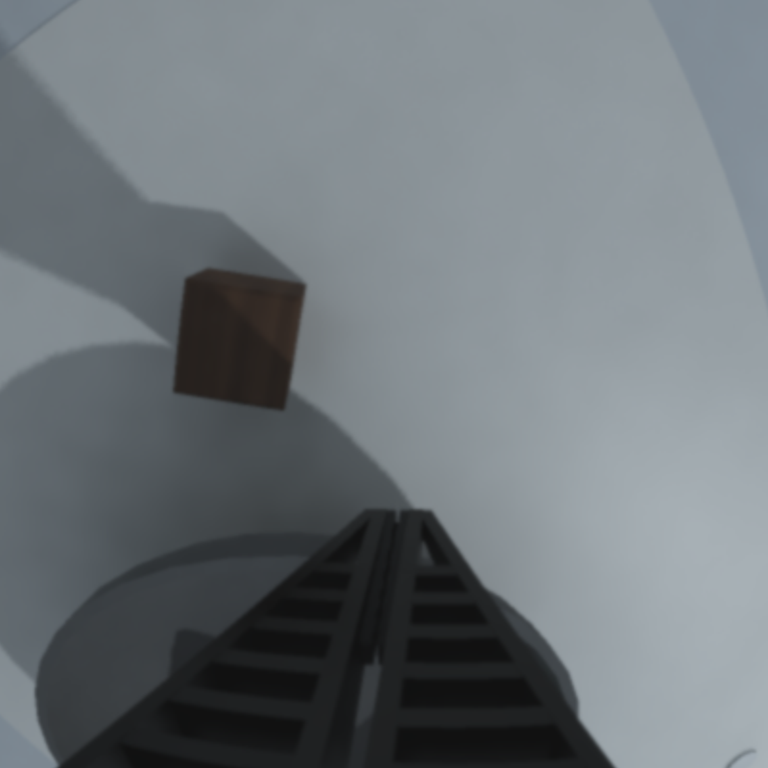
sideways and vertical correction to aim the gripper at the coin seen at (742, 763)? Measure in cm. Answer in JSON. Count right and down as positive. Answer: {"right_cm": 16.3, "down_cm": 19.8}
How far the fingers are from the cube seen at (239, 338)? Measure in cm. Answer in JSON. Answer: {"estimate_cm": 4.5}
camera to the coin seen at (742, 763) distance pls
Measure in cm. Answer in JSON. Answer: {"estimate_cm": 22.0}
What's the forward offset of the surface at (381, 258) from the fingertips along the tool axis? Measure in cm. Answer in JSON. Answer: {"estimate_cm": 3.7}
